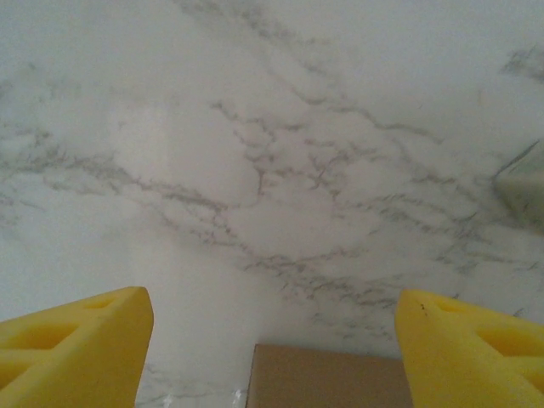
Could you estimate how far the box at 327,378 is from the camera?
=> It's roughly 6.5 in from the lens.
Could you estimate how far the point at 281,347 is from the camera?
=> It's roughly 7.4 in from the lens.
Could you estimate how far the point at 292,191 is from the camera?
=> It's roughly 7.0 in from the lens.
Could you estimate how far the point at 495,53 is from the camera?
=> It's roughly 6.8 in from the lens.
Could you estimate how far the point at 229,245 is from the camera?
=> It's roughly 7.1 in from the lens.
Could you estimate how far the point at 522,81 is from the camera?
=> It's roughly 6.9 in from the lens.
